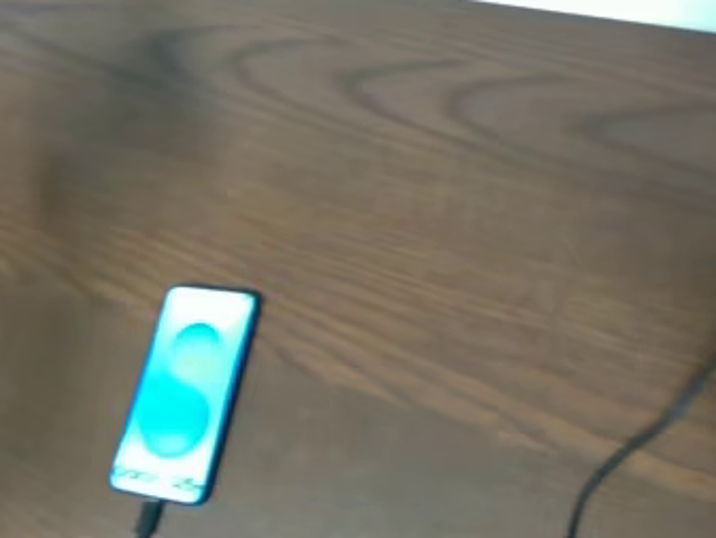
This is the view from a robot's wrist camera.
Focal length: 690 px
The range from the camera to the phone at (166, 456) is 47.7 cm.
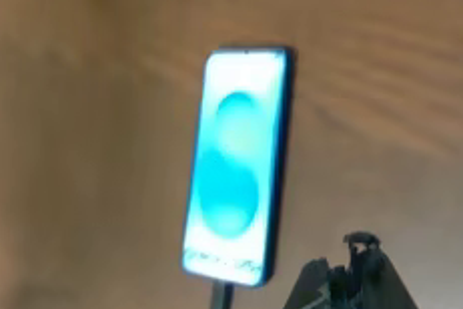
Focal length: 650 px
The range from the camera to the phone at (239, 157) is 44.5 cm.
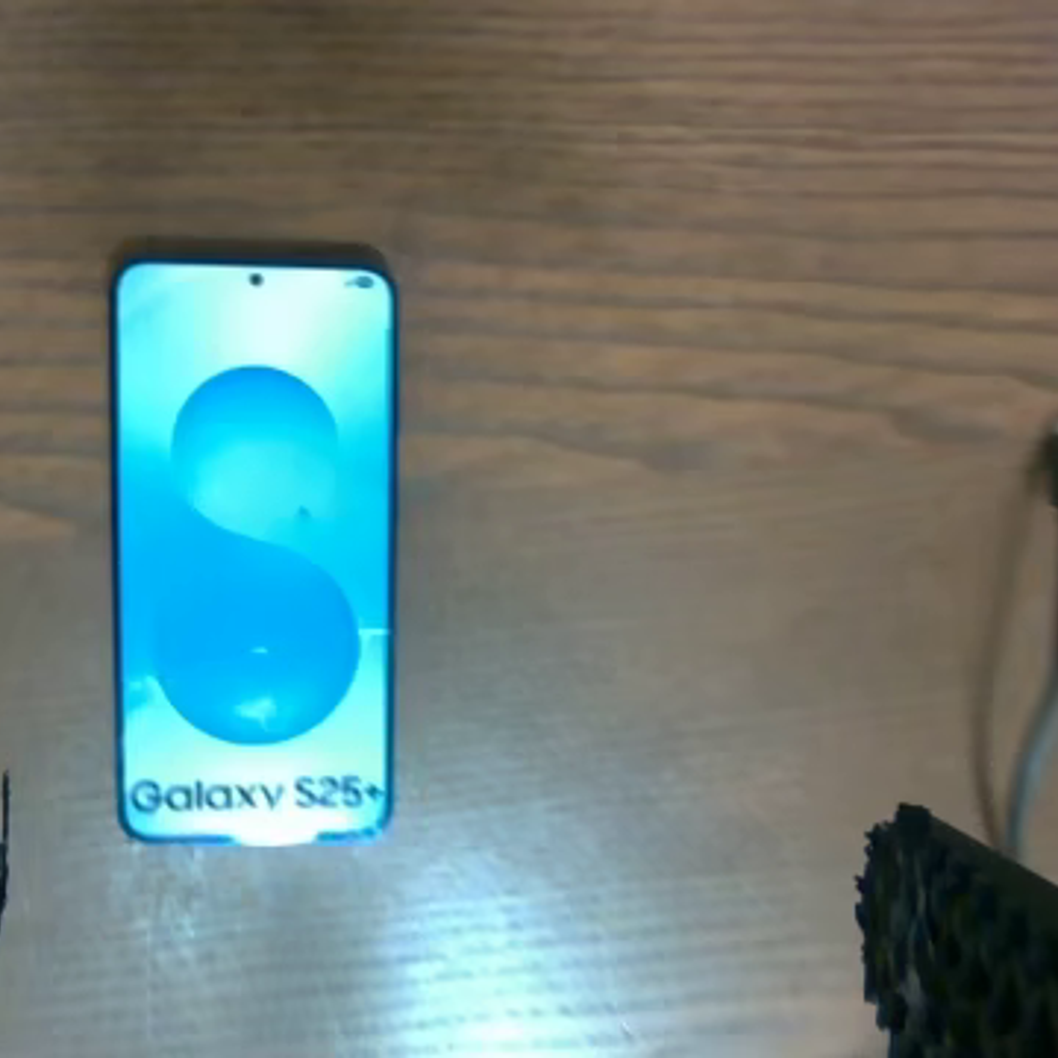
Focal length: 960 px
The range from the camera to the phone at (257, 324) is 25.0 cm.
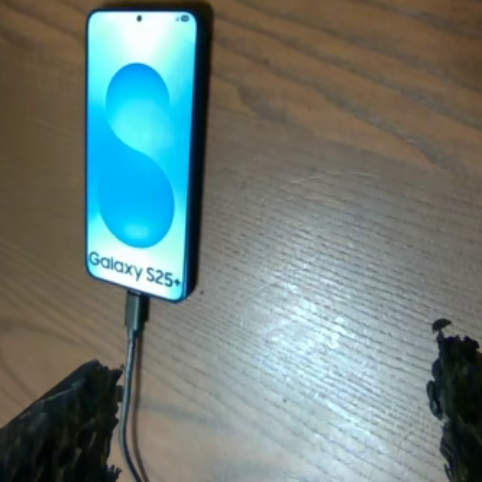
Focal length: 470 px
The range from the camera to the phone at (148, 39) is 24.1 cm.
